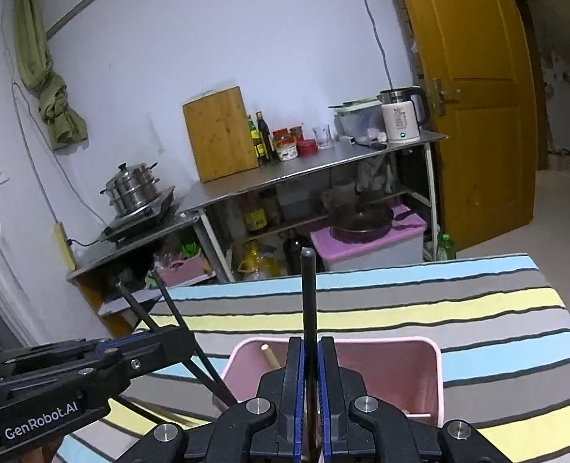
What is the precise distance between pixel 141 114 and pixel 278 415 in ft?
5.458

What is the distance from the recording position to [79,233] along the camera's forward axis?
1.327 meters

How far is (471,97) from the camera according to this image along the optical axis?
1.181m

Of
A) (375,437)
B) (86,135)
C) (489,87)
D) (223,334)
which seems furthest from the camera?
(86,135)

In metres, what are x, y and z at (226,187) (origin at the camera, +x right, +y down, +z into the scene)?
(-0.252, -0.194, 1.263)

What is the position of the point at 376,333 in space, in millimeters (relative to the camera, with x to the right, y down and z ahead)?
(117, 130, 354)

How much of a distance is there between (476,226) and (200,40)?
71.81 inches

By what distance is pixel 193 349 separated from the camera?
5.96 inches

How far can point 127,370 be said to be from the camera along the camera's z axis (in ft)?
0.376

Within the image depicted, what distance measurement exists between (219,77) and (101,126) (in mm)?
694

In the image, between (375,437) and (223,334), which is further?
(223,334)

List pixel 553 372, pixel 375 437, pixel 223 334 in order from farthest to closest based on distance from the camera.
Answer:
pixel 223 334
pixel 553 372
pixel 375 437

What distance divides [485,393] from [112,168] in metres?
1.774

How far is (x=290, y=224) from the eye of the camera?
59.83 inches

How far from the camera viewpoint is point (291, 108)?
4.811ft

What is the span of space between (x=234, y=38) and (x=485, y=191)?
158.0 cm

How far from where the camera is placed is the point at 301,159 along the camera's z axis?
133.9 centimetres

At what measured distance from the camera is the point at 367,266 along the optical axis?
4.351 ft

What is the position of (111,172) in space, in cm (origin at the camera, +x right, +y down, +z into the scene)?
(-97.2, -36.0, 144.7)

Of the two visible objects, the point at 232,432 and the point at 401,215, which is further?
the point at 401,215

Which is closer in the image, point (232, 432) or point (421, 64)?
point (232, 432)

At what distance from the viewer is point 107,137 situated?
4.525 ft

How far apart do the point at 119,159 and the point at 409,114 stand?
145.4 cm
